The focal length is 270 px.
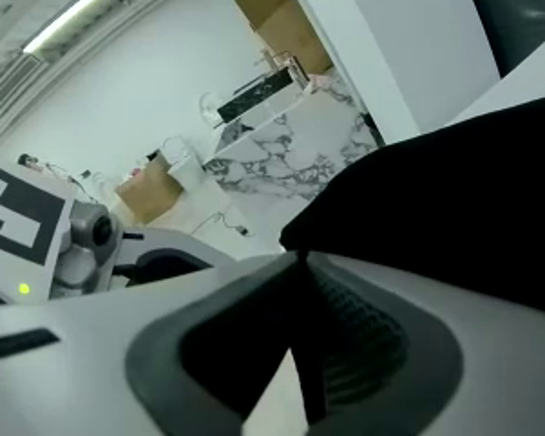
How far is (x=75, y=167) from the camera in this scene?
4.08m

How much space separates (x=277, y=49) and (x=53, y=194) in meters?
1.59

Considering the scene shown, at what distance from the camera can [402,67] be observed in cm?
37.8

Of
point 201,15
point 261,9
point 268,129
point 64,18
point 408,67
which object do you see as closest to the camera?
point 408,67

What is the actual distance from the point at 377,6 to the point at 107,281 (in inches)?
18.87

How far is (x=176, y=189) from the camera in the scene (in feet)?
12.78

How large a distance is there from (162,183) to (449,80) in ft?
12.47

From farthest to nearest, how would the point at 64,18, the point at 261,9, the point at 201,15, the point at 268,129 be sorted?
the point at 201,15 > the point at 64,18 > the point at 261,9 > the point at 268,129

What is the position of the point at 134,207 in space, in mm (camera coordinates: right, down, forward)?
(-1900, -68, 3747)

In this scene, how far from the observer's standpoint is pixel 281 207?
2.775 ft

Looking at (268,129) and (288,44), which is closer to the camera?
(268,129)

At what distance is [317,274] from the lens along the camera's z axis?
111 millimetres

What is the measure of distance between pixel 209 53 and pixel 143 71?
1002 mm

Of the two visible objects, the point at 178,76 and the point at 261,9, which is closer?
the point at 261,9

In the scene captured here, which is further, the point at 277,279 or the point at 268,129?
the point at 268,129

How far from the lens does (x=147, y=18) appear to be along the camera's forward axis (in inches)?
118.56

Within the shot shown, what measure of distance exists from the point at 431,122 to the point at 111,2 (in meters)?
4.42

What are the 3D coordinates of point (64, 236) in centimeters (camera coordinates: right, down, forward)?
(-11.3, 1.7, 14.0)

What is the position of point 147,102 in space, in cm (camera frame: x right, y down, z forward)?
(-186.5, -155.7, 359.5)

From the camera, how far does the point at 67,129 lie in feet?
12.35

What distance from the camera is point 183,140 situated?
3.88 meters

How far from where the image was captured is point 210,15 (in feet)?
9.93

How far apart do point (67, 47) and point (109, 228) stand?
481.3 centimetres
